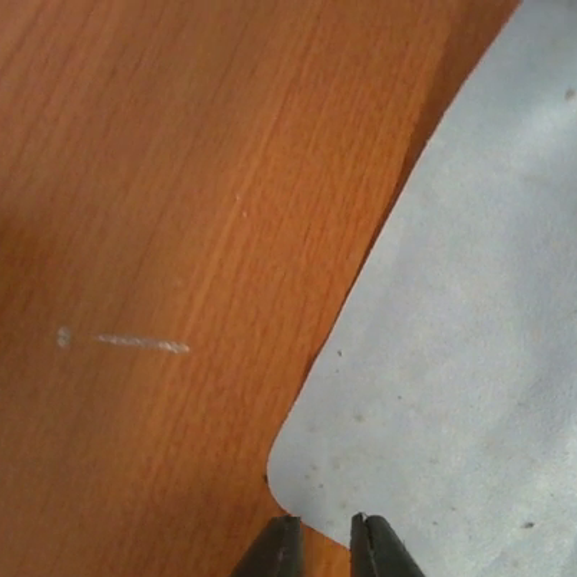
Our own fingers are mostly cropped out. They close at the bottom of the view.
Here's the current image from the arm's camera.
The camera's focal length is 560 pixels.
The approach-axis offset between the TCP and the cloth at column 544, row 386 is 2.9 centimetres.
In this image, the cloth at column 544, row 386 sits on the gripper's right.
